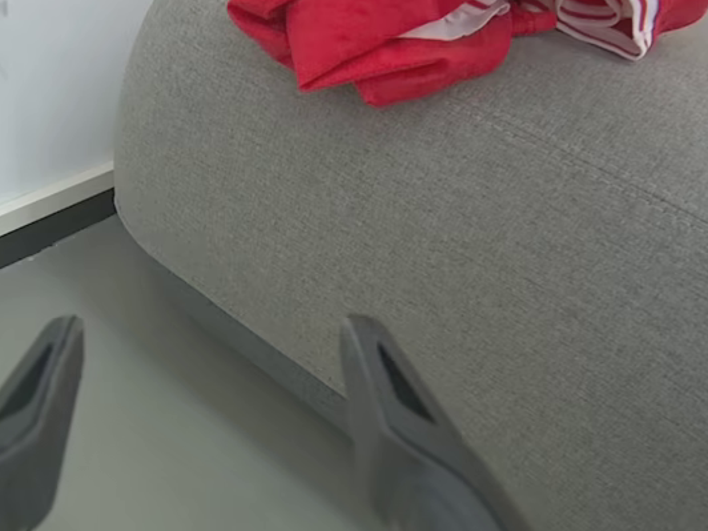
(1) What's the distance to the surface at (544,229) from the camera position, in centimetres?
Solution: 36.7 centimetres.
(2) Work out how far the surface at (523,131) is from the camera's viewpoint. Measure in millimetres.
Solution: 373 millimetres.
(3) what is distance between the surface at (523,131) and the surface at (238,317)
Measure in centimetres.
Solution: 23.2 centimetres.
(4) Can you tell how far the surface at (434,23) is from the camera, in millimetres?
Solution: 368 millimetres.
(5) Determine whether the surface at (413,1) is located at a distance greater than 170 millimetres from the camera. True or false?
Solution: True.
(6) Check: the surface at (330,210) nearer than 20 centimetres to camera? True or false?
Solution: False.
